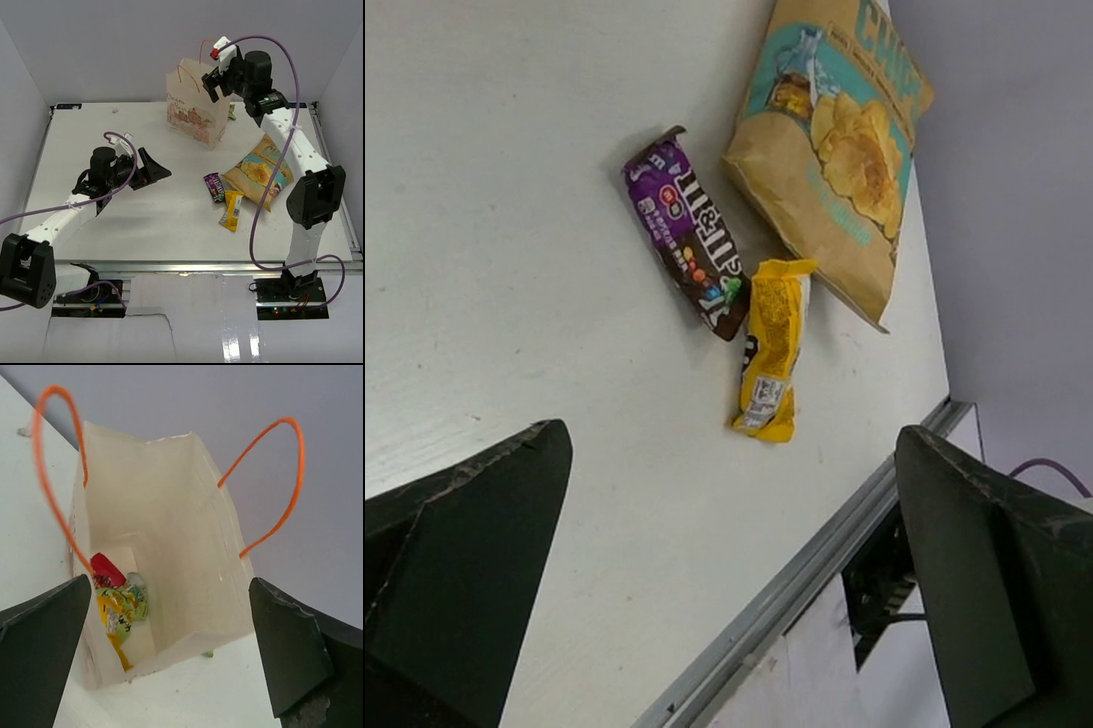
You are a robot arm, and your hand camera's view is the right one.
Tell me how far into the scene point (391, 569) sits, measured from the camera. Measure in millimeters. 80 millimeters
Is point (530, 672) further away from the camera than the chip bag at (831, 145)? no
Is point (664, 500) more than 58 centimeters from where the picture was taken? no
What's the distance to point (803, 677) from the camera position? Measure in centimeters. 46.9 centimeters
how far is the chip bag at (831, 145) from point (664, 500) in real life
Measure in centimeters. 26.4 centimeters
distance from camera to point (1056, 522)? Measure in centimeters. 8.1 centimeters
